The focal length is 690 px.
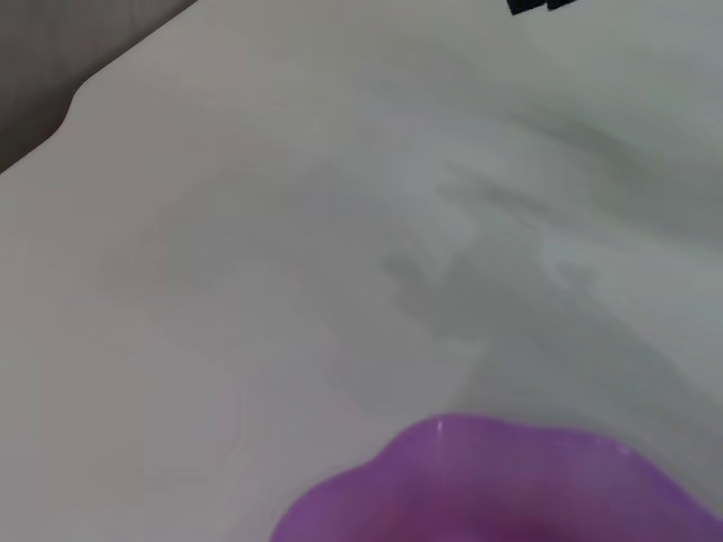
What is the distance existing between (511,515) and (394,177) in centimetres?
22.5

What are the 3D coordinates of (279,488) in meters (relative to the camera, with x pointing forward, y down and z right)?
(0.333, 0.103, -0.036)

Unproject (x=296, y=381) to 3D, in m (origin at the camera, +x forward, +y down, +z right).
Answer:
(0.366, 0.057, -0.031)

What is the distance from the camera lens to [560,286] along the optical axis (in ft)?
1.320

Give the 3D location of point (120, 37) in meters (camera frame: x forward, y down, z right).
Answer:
(0.549, -0.187, -0.185)

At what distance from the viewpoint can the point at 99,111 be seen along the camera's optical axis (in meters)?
0.489

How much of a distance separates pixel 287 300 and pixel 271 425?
0.249 ft

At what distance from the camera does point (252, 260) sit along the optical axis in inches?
16.26

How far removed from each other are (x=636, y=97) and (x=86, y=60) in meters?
0.411

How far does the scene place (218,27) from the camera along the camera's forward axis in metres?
0.546

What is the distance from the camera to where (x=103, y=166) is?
1.504ft

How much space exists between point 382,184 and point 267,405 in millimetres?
169

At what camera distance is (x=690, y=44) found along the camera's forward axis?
53.4 cm

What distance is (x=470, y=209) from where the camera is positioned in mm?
437

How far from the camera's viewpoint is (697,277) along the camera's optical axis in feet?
1.334

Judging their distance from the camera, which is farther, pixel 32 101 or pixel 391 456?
pixel 32 101

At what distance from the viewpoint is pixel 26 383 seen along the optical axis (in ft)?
1.200

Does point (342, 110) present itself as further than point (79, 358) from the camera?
Yes

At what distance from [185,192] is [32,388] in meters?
0.151

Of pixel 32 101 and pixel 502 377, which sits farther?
pixel 32 101

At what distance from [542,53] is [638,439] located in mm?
309
